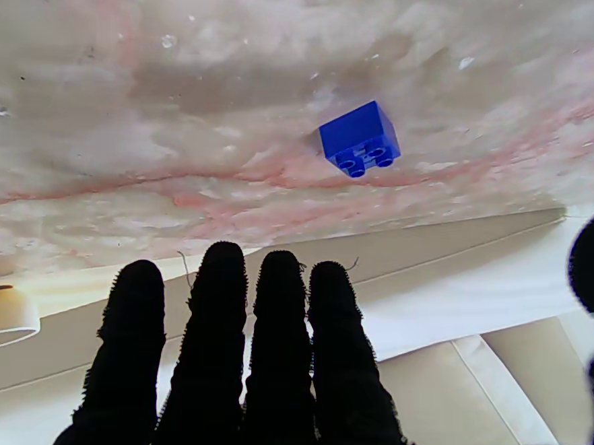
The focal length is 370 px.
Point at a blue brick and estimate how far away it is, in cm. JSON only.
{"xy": [359, 139], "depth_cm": 18.8}
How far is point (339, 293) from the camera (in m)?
0.12
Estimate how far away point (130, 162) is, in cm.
20.4
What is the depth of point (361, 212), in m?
0.35
